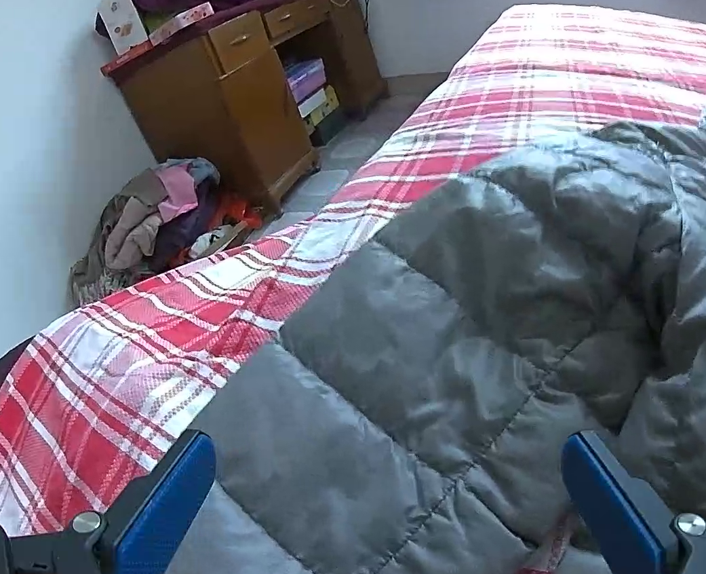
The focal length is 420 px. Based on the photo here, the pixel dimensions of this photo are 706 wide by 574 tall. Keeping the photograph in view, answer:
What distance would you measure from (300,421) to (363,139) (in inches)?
71.94

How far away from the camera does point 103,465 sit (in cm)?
20.4

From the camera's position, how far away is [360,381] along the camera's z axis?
0.183 metres

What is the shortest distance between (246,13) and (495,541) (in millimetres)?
1595

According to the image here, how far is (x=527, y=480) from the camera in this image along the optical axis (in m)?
0.140

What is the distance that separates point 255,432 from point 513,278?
138mm

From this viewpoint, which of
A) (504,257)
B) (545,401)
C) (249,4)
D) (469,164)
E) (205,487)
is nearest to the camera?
(205,487)

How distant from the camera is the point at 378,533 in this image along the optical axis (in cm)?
14.0

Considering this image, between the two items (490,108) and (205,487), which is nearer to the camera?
(205,487)

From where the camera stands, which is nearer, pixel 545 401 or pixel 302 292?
pixel 545 401

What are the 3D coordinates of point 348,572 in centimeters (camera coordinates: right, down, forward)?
(-0.3, 10.7, 13.1)

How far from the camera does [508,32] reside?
2.278ft

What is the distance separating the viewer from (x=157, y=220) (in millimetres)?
1333

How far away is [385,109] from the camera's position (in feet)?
6.694

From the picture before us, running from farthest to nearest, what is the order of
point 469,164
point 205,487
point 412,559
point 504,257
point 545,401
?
point 469,164 → point 504,257 → point 545,401 → point 412,559 → point 205,487

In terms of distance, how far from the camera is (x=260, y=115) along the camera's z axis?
140.5cm

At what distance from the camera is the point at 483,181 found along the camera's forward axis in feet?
0.715

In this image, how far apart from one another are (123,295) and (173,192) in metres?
1.122

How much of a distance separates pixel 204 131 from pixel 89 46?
0.676m

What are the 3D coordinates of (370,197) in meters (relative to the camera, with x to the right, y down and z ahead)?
(0.014, -0.075, 0.348)

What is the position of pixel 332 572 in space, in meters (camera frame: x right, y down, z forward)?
(-0.010, 0.108, 0.132)

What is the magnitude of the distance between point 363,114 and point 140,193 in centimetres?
119.3

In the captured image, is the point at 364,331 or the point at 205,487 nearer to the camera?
the point at 205,487
